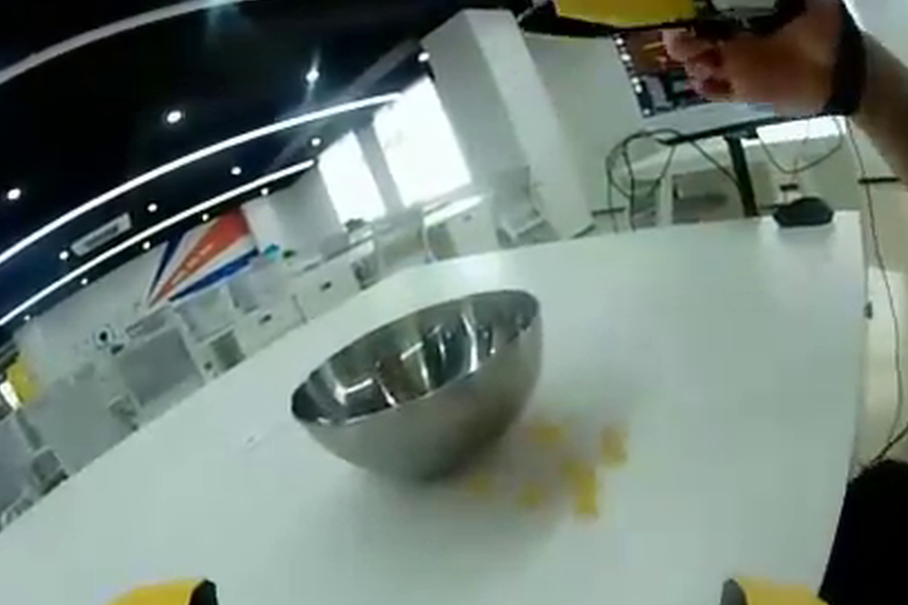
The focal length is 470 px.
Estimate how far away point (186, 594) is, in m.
0.09
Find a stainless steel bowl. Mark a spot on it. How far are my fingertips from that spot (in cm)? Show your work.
Where the fingertips would meet: at (460, 544), depth ≈ 12.4 cm
Stainless steel bowl: at (395, 425), depth ≈ 25.4 cm
Ahead = object depth - fingertip depth = 25.4 - 12.4 = 13.0 cm
Right of the fingertips ≈ -3.8 cm
Down from the fingertips ≈ -1.6 cm
Total distance = √(ahead² + right² + down²) = √(13.0² + (-3.8)² + (-1.6)²) = 13.6 cm
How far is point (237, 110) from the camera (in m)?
3.86
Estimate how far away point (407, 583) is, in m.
0.25
